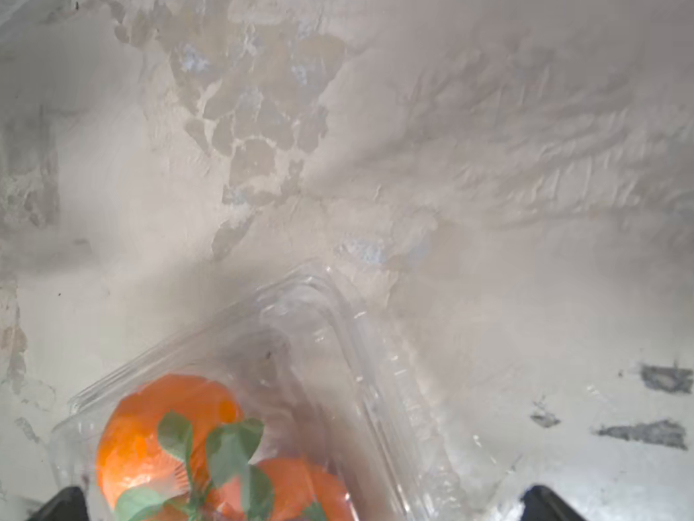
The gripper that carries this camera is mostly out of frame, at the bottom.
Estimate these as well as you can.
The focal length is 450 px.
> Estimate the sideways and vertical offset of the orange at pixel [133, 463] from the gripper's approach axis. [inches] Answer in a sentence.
Move the gripper 2.7 in left and 2.1 in down.
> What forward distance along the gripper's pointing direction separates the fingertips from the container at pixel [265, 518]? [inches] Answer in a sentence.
I'd say 2.0 in.
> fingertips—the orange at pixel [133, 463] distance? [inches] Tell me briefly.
4.2 in from the fingertips.
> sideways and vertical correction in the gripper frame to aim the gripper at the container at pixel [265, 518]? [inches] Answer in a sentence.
Move 0.6 in left and 2.8 in down.
